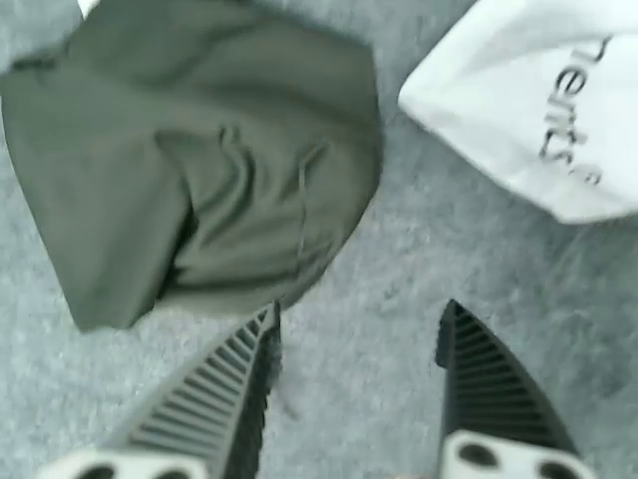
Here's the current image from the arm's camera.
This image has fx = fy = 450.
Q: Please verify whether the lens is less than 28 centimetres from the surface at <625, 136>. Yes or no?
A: yes
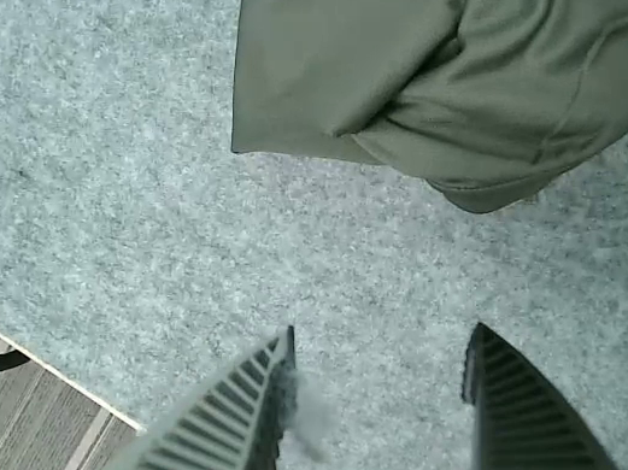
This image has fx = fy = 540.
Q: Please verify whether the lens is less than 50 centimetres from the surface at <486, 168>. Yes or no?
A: yes
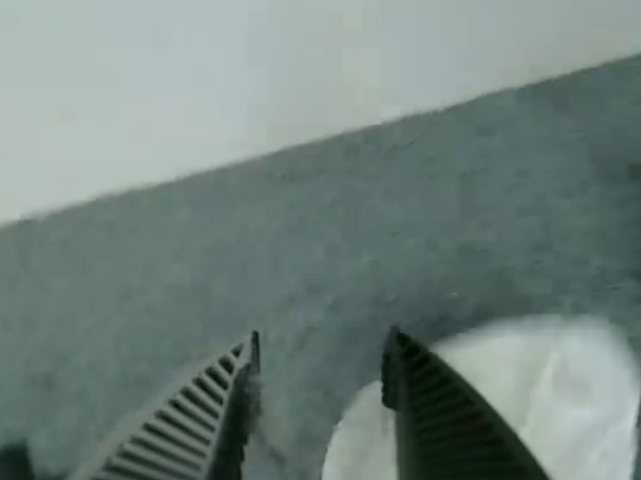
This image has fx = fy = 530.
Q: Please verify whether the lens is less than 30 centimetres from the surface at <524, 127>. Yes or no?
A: no
